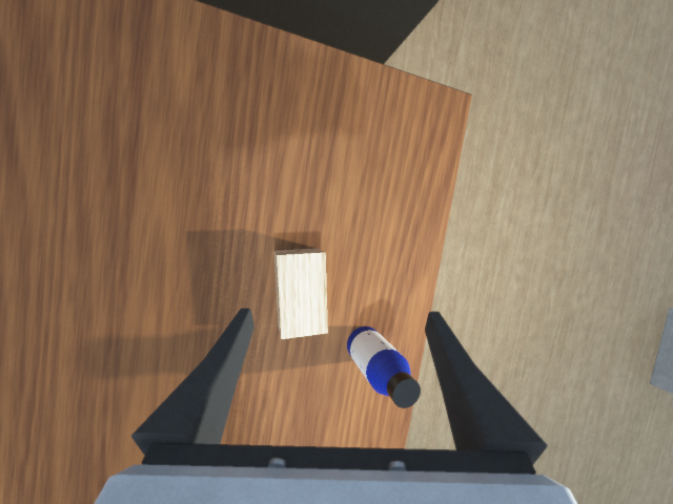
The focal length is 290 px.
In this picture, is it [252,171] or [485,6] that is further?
[485,6]

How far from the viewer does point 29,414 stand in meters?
0.302

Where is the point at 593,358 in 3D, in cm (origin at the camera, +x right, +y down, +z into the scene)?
(166.4, 69.1, 190.9)

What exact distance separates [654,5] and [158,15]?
106.11 inches

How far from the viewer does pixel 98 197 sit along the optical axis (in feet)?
0.967

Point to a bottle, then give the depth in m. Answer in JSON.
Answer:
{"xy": [383, 366], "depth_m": 0.304}

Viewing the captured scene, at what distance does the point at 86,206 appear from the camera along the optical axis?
293mm

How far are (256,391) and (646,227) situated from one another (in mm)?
2604

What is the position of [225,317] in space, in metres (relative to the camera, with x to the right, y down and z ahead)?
(-0.129, 0.076, 0.343)

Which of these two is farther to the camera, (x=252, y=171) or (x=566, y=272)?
(x=566, y=272)

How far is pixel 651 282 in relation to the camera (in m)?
1.971

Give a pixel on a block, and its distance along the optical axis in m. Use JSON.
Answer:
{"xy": [301, 292], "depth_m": 0.321}

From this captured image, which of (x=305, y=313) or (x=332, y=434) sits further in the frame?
(x=332, y=434)

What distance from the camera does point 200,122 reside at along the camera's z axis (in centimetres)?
31.1

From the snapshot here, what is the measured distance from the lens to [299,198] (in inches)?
13.72

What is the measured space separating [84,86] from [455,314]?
5.369 ft

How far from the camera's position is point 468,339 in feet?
5.303

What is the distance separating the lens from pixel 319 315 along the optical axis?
329 mm

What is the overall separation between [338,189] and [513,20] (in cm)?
175.3
